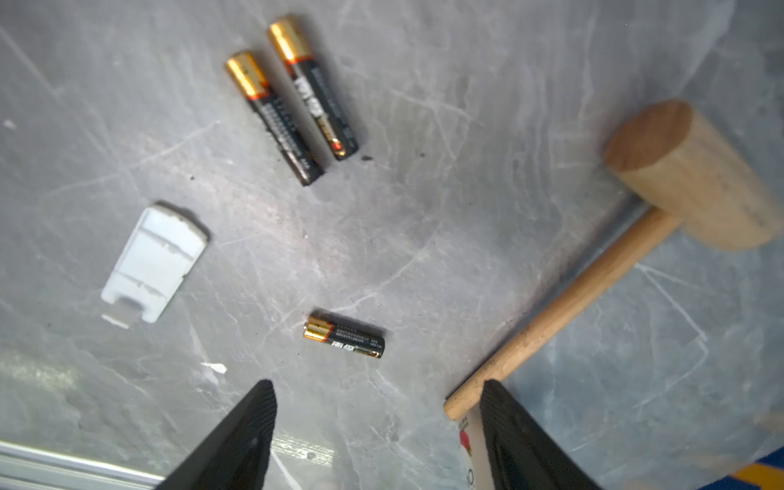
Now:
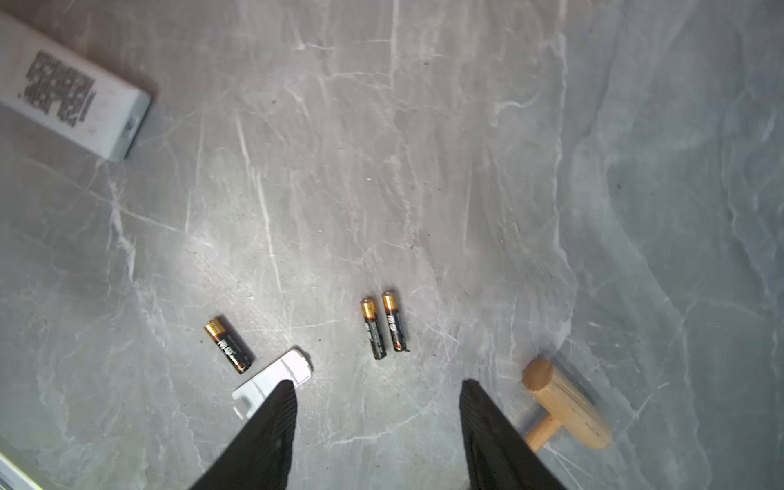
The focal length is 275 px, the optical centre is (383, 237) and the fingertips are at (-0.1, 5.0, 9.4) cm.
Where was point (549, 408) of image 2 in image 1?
[659, 197]
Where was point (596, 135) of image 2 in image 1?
out of view
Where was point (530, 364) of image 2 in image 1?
[623, 126]
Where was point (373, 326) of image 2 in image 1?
[269, 114]
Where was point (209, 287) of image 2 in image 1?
out of view
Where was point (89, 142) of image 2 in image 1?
out of view
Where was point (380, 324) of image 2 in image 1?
[287, 107]
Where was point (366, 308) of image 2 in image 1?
[237, 73]
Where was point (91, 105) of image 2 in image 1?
out of view
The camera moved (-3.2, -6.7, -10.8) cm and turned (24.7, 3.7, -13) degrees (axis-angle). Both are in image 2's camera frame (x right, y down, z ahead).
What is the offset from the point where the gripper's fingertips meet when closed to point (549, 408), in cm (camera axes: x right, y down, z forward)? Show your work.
Same point in image 1: (659, 197)
Lens distortion: small
Without the rotation = (659, 197) rotated by (-24.7, -3.7, 13) degrees = (634, 380)
Disparity in x = 634 - 549 = 85 px
Pixels from centre = 634 - 383 = 251 px
Depth = (focal length * move right - pixels from centre * move ahead) / disparity = (275 * (-3.2) - 251 * (-10.8)) / 85 = (-880 - (-2710.8)) / 85 = 1830.8 / 85 = 21.5 cm
Right of the camera ≈ 13.0 cm
Down from the camera ≈ 12.5 cm
Offset = (right, down, depth) - fingertips = (13.0, 12.5, 21.5) - (-0.1, 5.0, 9.4) = (13.1, 7.5, 12.1) cm
If I closed now, would that point be between the fingertips? no
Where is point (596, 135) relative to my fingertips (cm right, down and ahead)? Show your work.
Same point in image 1: out of view, so can't triangulate
Estimated depth ≈ 22.0 cm
Right of the camera ≈ 17.1 cm
Down from the camera ≈ -7.7 cm
Offset = (right, down, depth) - fingertips = (17.1, -7.7, 22.0) - (-0.1, 5.0, 9.4) = (17.2, -12.7, 12.6) cm
If I closed now, would that point be between the fingertips? no
